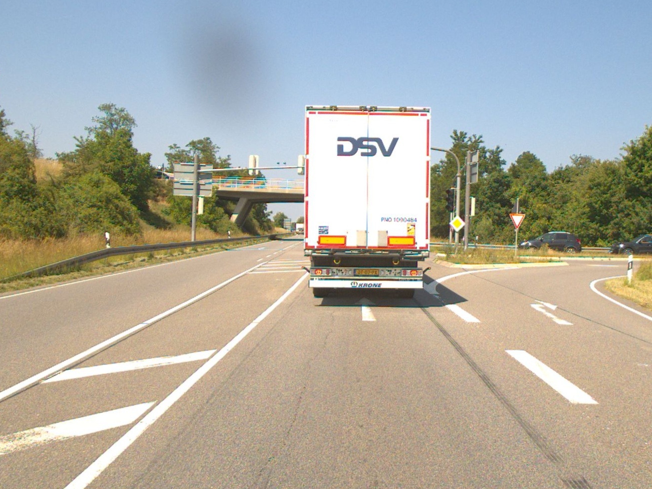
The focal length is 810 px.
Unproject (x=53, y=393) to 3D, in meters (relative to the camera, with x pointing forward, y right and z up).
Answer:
(7.43, -2.45, -1.28)

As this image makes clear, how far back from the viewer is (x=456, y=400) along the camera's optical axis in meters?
7.22

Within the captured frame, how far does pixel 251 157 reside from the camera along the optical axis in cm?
5782

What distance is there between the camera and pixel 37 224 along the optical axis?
3680 cm

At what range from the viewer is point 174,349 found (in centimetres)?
1018

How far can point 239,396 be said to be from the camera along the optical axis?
7.28m

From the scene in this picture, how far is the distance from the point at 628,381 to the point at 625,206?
58.9 metres

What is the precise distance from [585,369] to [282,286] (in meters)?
13.1

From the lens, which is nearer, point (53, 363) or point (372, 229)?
point (53, 363)

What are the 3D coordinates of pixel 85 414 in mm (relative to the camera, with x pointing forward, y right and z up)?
(6506, -1898, -1281)

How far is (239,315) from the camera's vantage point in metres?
14.1

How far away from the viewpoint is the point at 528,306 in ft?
53.7

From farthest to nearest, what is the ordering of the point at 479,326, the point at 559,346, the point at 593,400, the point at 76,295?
1. the point at 76,295
2. the point at 479,326
3. the point at 559,346
4. the point at 593,400

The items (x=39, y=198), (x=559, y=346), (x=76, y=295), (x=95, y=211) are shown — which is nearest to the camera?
(x=559, y=346)

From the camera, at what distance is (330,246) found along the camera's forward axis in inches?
640

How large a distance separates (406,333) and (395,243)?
14.9 feet

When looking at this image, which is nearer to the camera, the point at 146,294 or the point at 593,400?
the point at 593,400

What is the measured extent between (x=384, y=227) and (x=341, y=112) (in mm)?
2381

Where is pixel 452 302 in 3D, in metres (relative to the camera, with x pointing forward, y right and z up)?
(17.10, 2.69, -1.18)

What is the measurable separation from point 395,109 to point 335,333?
602 cm

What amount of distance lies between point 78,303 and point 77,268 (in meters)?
10.2

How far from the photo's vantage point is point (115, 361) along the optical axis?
358 inches

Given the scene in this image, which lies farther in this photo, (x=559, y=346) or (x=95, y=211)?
(x=95, y=211)
